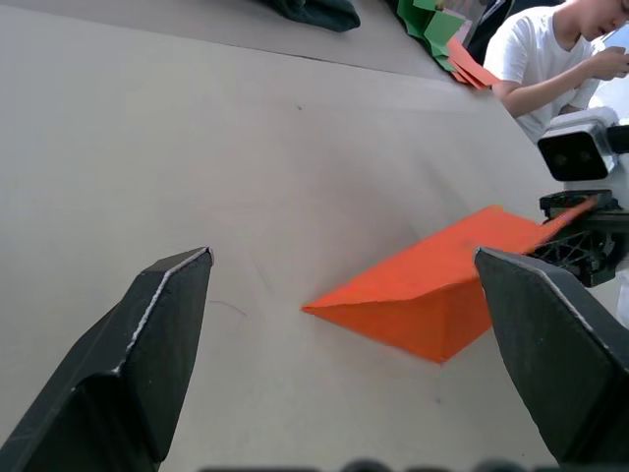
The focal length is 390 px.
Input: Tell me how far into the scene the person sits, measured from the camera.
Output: Looks like 38.7 inches.
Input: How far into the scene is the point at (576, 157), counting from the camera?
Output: It's about 10.3 inches away.
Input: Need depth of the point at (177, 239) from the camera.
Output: Depth: 7.4 inches.
